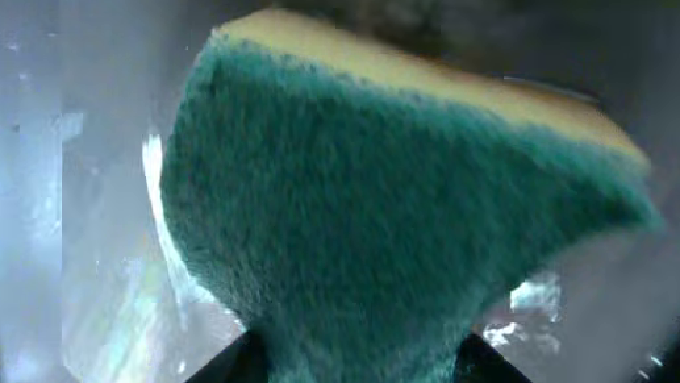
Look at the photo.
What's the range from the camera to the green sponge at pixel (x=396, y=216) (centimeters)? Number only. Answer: 7.1
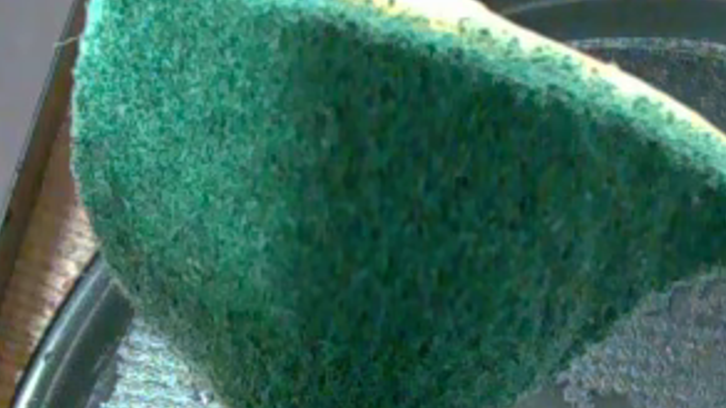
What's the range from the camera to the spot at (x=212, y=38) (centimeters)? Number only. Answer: 7.0
